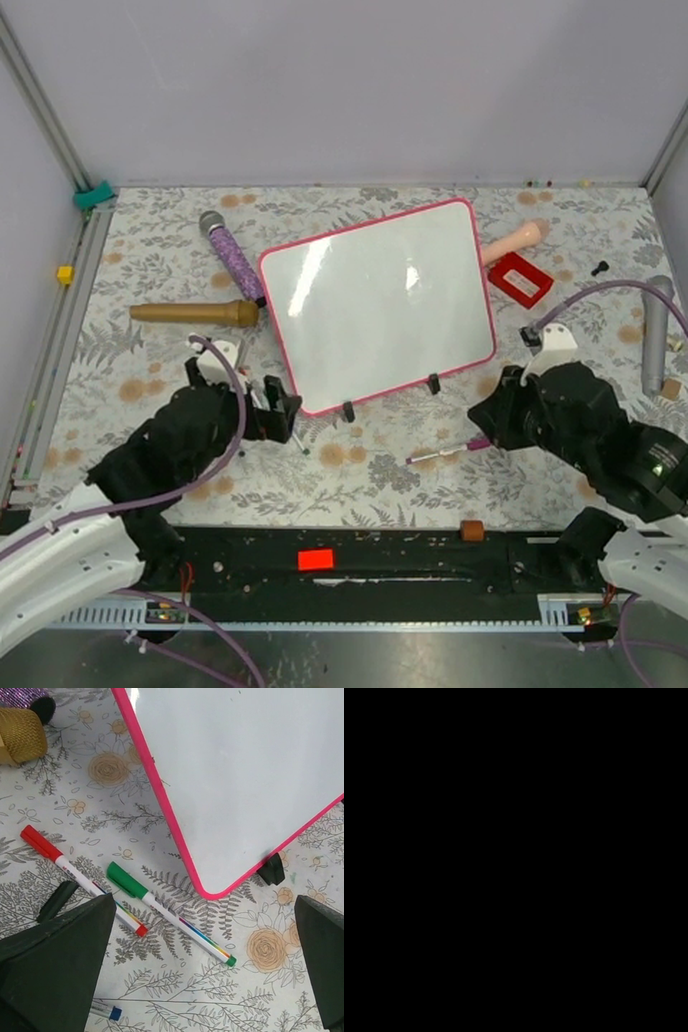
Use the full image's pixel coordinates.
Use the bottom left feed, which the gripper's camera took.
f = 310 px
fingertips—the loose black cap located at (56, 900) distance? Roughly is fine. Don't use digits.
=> sixteen centimetres
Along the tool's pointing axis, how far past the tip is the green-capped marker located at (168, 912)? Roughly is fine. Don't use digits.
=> six centimetres
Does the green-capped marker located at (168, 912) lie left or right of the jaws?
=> left
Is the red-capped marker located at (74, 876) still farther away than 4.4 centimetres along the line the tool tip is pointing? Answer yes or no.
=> yes
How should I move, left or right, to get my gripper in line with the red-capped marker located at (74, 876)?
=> left
